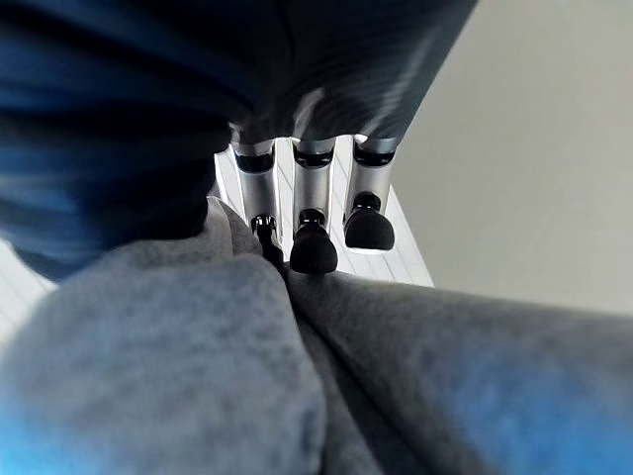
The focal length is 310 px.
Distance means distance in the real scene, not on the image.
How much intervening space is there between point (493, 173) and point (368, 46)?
566mm

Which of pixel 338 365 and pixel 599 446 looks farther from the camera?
pixel 338 365

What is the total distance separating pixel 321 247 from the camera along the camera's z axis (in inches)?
4.65

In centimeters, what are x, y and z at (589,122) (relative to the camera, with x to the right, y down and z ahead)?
(40.3, -18.2, 43.4)

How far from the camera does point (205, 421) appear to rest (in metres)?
0.048

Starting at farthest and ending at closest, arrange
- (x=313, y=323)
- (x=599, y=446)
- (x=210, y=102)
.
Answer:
(x=313, y=323) → (x=210, y=102) → (x=599, y=446)

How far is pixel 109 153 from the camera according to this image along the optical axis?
0.050m

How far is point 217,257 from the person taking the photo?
0.073m

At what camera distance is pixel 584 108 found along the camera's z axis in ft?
1.421

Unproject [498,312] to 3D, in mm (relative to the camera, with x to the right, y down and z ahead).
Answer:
(32, 10, 50)

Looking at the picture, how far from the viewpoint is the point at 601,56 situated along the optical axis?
402 mm

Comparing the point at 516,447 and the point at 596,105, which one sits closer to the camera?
the point at 516,447

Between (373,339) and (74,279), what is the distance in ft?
0.191

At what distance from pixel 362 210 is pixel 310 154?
3.5 cm

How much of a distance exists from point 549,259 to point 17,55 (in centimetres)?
66.0

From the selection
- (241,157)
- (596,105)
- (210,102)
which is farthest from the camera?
(596,105)

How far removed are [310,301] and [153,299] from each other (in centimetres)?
4.1

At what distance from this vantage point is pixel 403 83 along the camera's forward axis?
75 millimetres

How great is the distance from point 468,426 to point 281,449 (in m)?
0.028

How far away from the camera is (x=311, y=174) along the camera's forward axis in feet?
0.453

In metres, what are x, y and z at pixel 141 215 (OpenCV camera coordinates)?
(-0.031, -0.007, 0.061)

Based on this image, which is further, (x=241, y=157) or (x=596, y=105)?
(x=596, y=105)

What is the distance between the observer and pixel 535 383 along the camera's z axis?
0.040 metres
